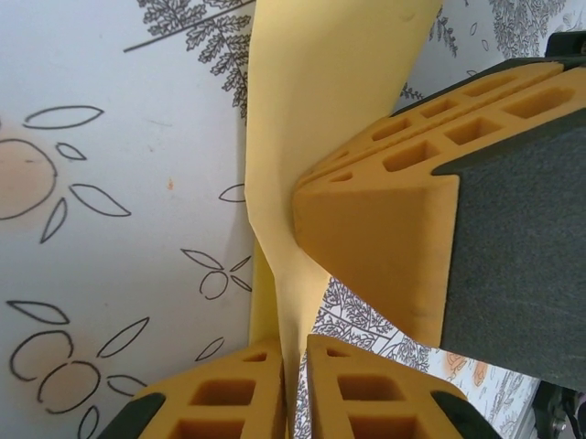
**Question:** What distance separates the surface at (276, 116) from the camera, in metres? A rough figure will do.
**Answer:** about 0.08 m

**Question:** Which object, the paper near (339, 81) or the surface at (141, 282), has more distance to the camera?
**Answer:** the paper near (339, 81)

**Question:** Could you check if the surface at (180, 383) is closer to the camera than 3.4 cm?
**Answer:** nope

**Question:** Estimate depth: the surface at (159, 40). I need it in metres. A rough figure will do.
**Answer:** about 0.07 m

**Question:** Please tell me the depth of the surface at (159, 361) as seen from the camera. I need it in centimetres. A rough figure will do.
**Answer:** about 7 cm

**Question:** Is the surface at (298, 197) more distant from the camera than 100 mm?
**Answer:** nope

